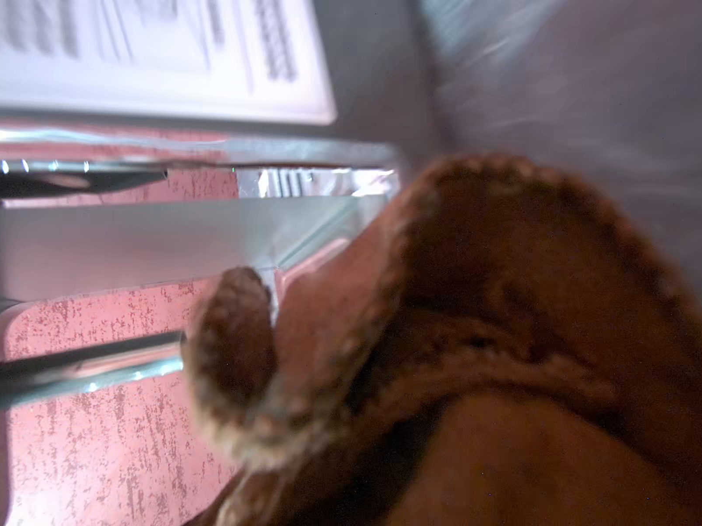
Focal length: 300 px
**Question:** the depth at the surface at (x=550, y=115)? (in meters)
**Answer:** 0.079 m

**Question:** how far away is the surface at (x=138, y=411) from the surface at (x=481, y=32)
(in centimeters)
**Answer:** 64.0 cm

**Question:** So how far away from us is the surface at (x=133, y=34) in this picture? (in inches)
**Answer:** 2.5 in

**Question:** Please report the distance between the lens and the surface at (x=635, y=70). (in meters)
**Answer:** 0.063 m

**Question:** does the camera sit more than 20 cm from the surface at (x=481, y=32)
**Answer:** no

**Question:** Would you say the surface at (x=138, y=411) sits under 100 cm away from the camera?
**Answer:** yes

